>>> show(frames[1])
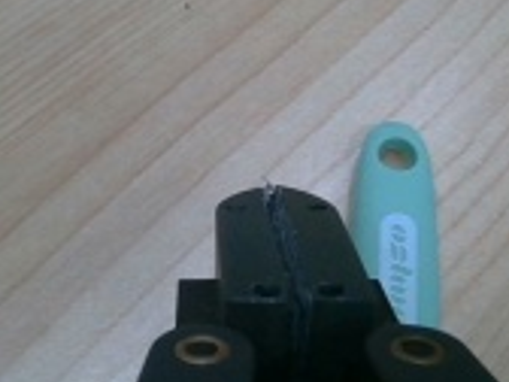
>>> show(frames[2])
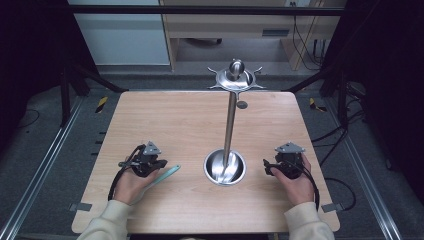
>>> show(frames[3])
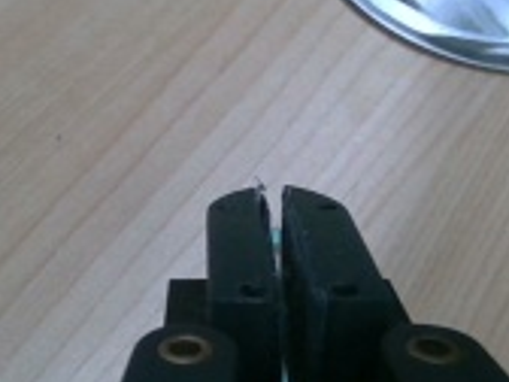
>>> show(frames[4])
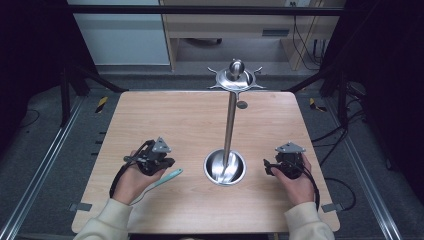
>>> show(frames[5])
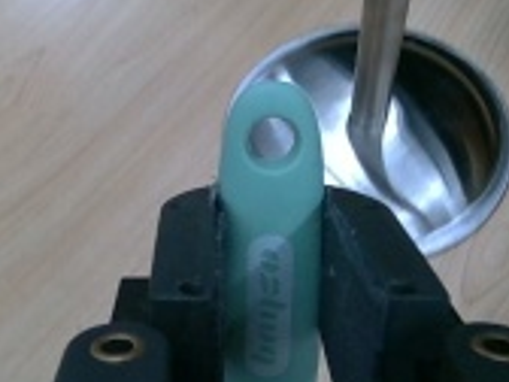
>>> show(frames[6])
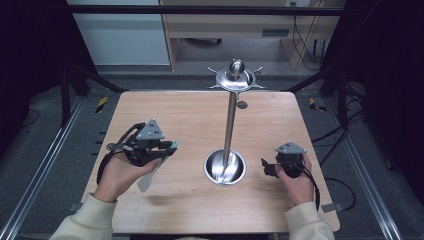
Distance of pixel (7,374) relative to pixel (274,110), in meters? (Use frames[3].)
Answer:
0.109
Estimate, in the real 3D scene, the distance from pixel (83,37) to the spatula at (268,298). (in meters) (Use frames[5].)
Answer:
0.332
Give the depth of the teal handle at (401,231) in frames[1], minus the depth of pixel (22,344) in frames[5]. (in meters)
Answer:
-0.171
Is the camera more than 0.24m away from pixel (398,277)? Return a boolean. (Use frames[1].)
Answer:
false
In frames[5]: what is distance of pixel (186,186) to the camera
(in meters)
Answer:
0.340
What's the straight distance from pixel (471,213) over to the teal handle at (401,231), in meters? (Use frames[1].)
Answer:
0.018
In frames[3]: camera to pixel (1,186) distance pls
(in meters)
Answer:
0.195
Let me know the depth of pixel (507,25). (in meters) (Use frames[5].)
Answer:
0.377
